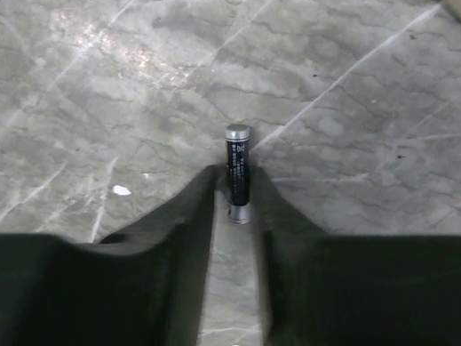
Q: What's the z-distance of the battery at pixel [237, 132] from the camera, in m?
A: 0.140
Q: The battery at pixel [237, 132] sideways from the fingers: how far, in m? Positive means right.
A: 0.002
